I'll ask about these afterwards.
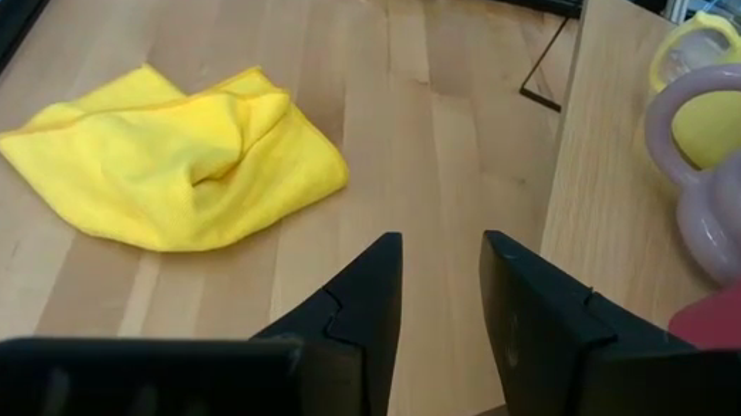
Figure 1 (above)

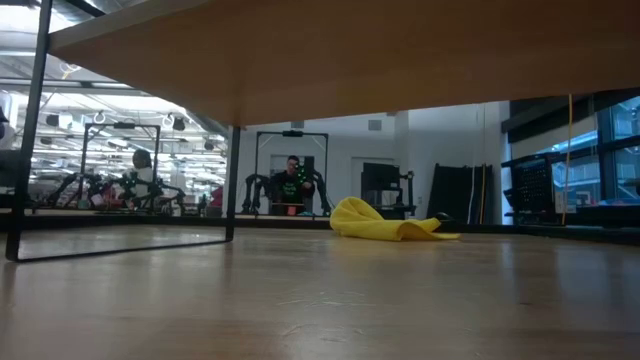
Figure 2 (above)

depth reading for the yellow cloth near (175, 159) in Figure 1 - 33.3 cm
